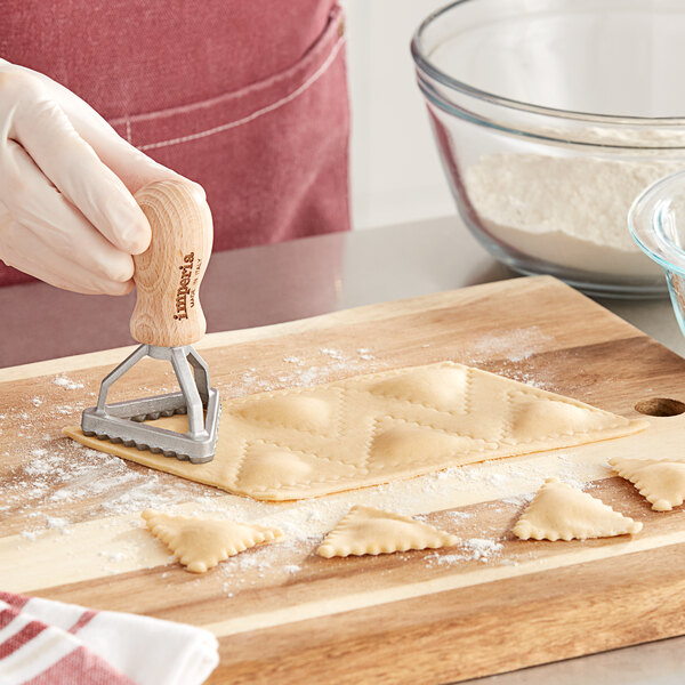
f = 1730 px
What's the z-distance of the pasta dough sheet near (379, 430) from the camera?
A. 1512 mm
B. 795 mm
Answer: B
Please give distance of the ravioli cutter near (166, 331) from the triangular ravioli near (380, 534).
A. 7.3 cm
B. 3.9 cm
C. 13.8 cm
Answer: C
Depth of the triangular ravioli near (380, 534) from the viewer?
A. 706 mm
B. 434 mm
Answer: A
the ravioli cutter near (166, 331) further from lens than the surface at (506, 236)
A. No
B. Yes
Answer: A
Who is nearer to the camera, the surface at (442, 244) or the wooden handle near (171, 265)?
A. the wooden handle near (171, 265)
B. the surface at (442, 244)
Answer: A
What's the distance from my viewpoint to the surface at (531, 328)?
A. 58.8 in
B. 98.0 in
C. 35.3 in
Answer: C
